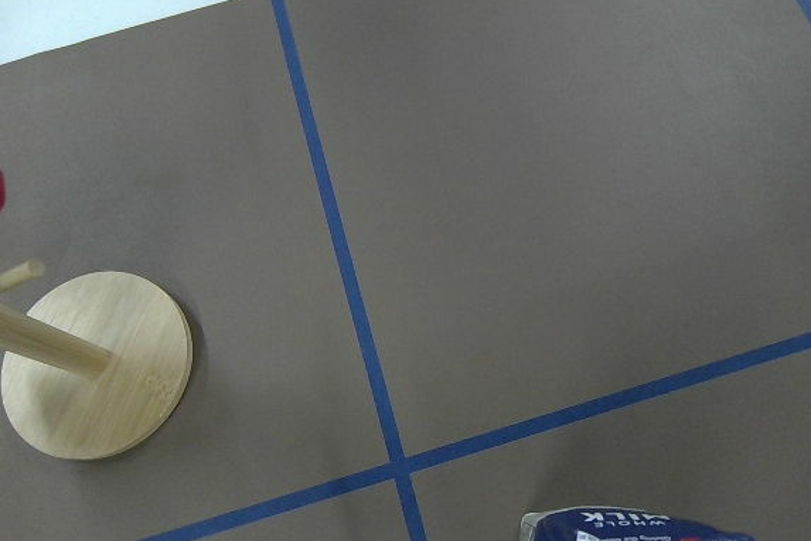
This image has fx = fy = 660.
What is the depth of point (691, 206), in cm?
47.1
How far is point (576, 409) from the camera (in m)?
0.431
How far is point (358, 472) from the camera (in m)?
0.425
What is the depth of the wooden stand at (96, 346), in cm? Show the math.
True size ≈ 12.6 cm
Endpoints: (96, 274), (96, 458)
Size in the image = 458 - 274 = 184 px
Depth = focal length · true size / size in the image = 660 · 12.6 / 184 = 45.2 cm
